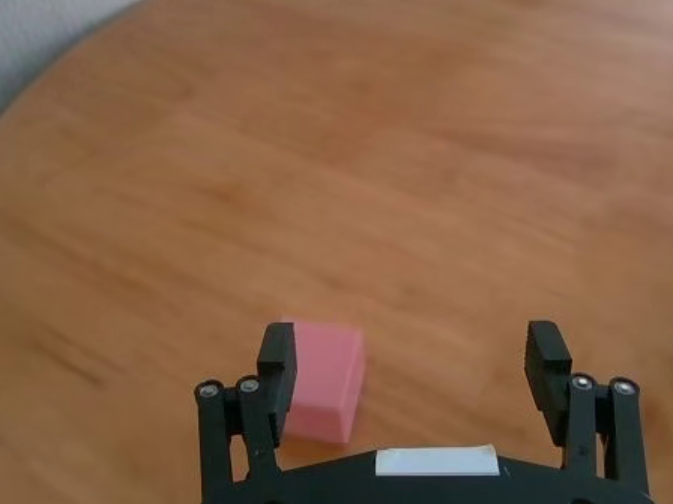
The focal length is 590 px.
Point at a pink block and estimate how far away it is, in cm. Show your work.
Pixel: (329, 350)
Opposite edges: (321, 440), (330, 325)
Size in the image = √((330 - 321)² + (440 - 325)²) = 115 px
Actual size ≈ 4.1 cm
Distance = focal length × actual size / size in the image = 590 × 4.1 / 115 = 21.0 cm
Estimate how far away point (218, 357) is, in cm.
23.6
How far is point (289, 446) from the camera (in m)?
0.211
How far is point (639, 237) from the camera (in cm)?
27.3
